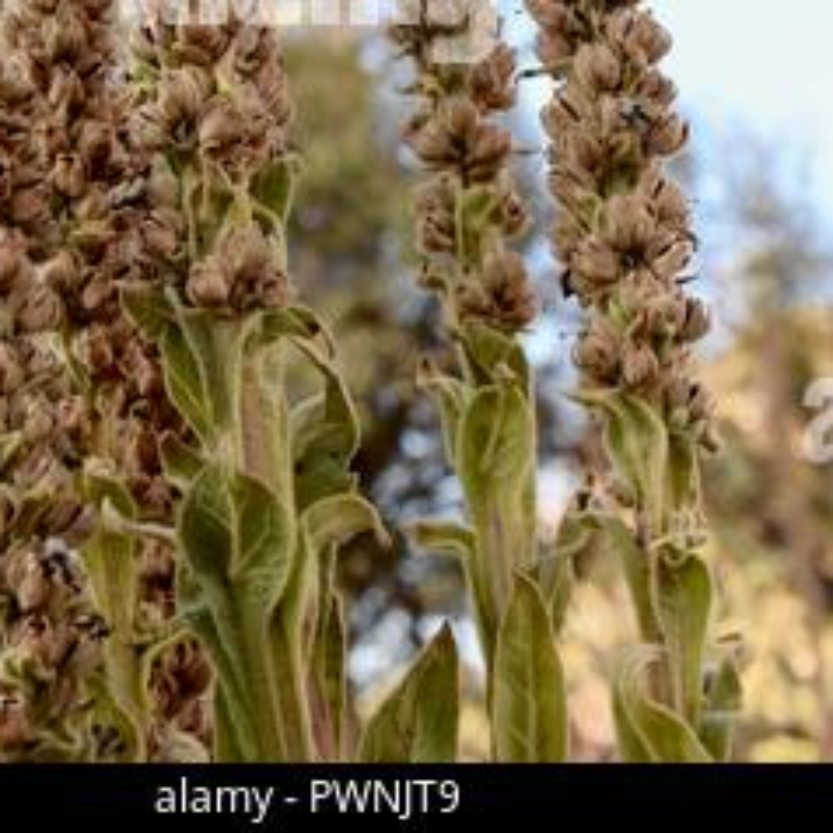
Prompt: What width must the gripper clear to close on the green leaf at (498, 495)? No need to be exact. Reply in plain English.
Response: Just about 0.02 m.

